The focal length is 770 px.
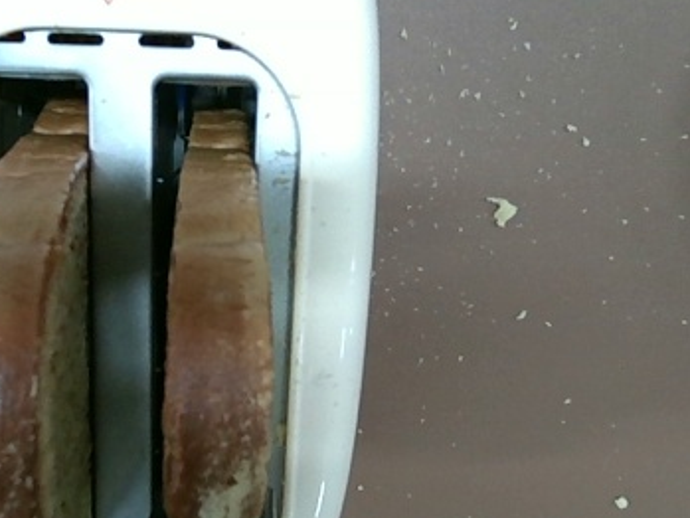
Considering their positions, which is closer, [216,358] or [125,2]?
[216,358]

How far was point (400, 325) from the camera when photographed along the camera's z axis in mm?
372

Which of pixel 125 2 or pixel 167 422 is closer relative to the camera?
pixel 167 422

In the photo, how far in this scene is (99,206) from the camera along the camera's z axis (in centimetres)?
18.8

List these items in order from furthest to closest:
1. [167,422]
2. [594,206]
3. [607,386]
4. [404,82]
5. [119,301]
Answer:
[607,386] → [594,206] → [404,82] → [119,301] → [167,422]

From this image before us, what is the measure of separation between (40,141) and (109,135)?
1.7 centimetres

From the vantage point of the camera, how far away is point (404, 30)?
13.32 inches

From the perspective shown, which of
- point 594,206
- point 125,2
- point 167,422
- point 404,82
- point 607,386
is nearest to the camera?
point 167,422

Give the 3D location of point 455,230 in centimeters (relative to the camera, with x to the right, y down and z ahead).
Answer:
(5.0, -1.4, 36.4)

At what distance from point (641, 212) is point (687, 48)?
7.6 cm

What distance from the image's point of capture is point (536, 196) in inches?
14.35

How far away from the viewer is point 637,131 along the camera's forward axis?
0.362 m

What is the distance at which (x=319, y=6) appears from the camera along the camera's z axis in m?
0.179

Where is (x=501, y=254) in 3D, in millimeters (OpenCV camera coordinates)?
(72, -3, 369)

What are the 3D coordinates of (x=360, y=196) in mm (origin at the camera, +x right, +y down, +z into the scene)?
(4, -16, 194)

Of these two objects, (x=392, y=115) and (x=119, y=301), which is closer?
(x=119, y=301)

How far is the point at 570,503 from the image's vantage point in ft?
1.337

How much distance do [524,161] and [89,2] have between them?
0.236 metres

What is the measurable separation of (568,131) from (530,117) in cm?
1.9

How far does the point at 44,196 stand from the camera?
154mm

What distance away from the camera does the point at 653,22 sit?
351 mm

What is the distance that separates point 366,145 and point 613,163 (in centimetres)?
21.0
